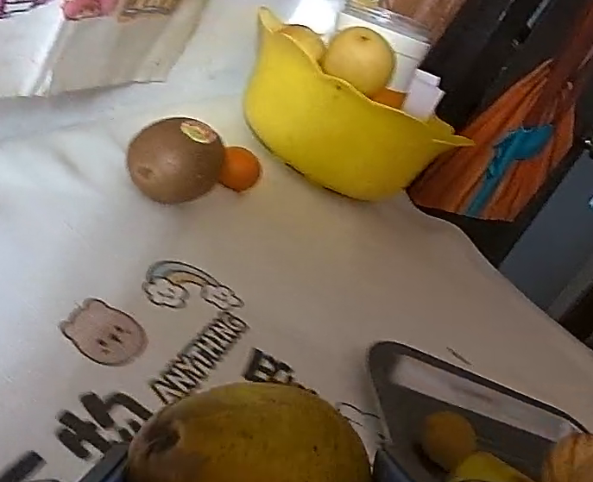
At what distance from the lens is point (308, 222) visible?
0.48m

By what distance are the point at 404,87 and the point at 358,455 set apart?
0.45 meters

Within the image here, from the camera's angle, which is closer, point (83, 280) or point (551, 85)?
point (83, 280)

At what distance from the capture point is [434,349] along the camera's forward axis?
16.55 inches

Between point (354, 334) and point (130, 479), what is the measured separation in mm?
256

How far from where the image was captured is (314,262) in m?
0.43

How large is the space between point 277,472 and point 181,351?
153 mm

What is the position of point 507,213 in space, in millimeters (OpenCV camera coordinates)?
(486, -70, 1428)

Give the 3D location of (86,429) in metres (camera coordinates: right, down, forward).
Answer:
(-0.072, 0.064, 0.204)

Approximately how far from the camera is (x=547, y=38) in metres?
0.97

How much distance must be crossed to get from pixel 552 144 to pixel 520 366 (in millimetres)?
976

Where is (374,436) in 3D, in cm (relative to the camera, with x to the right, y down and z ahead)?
(3.8, 9.4, 29.7)

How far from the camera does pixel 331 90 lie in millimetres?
483

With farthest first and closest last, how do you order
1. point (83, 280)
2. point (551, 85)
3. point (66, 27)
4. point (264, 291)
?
point (551, 85) > point (264, 291) > point (66, 27) > point (83, 280)

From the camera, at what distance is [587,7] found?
39.36 inches

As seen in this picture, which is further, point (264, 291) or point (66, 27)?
point (264, 291)

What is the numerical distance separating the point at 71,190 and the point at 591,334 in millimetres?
2469

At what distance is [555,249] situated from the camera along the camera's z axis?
1.98m

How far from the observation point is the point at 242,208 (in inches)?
17.02

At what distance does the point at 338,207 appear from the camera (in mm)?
542

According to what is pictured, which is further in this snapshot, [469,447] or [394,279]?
[394,279]

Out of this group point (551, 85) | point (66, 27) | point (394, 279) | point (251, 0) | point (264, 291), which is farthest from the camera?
point (551, 85)

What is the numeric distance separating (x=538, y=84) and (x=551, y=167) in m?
0.41
